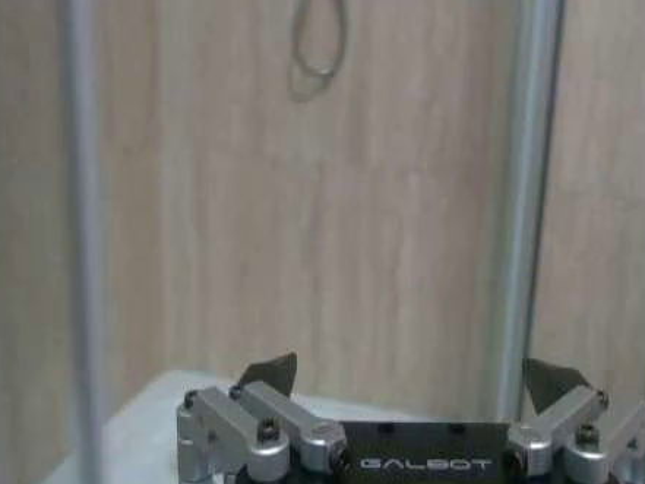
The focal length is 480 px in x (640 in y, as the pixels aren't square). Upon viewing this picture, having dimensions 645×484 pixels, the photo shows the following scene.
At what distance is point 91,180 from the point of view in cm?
100.2

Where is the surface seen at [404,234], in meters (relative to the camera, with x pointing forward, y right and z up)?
(1.082, 0.191, 0.014)

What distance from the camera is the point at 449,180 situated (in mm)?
1042

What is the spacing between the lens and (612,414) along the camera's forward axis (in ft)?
0.47

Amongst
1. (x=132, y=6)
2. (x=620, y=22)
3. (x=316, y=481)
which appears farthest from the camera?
(x=132, y=6)

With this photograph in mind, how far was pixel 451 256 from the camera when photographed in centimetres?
106.4

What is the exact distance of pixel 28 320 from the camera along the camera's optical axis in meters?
0.91

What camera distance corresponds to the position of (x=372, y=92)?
1056 millimetres

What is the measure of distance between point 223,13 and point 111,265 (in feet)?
1.56

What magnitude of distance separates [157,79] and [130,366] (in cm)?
50.0

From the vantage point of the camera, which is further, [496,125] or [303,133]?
[303,133]

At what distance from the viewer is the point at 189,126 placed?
3.815 ft

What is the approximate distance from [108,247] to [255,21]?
480mm

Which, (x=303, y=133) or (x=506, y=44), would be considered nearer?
(x=506, y=44)

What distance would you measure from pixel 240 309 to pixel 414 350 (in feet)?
1.39

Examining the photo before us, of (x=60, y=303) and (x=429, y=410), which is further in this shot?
(x=429, y=410)

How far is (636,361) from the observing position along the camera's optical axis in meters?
1.00

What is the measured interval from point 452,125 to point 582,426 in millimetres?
940

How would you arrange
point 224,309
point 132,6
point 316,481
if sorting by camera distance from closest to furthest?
1. point 316,481
2. point 132,6
3. point 224,309

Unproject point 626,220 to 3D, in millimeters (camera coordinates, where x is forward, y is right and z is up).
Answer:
(964, 665, 35)

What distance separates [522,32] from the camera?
64.0 centimetres

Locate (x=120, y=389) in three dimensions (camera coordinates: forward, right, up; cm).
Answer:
(115.7, -44.3, -24.6)

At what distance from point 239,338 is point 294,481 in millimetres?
1089
